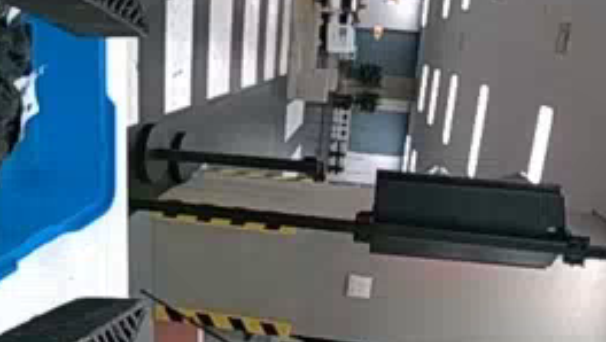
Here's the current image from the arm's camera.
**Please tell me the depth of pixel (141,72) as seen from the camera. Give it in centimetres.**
about 245.8 cm

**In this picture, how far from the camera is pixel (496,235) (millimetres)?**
about 1797 mm

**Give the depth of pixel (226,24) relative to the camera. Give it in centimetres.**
about 366.6 cm

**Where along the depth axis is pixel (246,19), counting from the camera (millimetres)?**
about 4206 mm

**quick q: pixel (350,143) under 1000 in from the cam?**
yes

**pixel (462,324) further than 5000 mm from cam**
no

